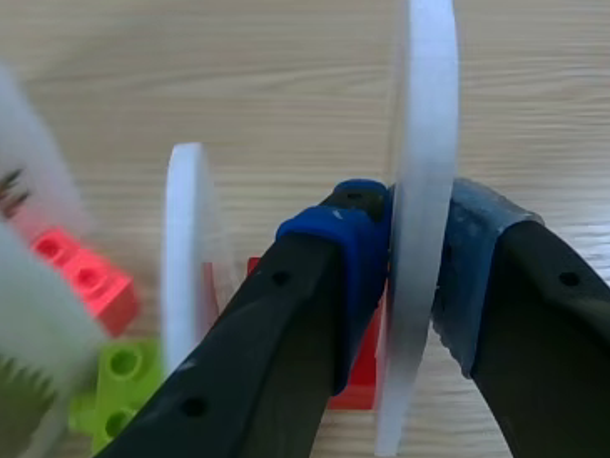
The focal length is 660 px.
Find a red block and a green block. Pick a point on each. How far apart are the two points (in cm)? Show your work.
Red block: pixel (82, 271), depth ≈ 17.8 cm
Green block: pixel (117, 385), depth ≈ 16.0 cm
Offset across the image ≈ 3.0 cm
Depth offset = 17.8 - 16.0 = 1.8 cm
Total distance = √(offset across the image² + depth offset²) = √(3.0² + 1.8²) = 3.5 cm
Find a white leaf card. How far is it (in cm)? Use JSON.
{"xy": [418, 102], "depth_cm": 10.7}
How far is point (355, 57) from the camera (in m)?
0.275
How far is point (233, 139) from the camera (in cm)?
24.4
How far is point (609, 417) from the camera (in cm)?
8.9
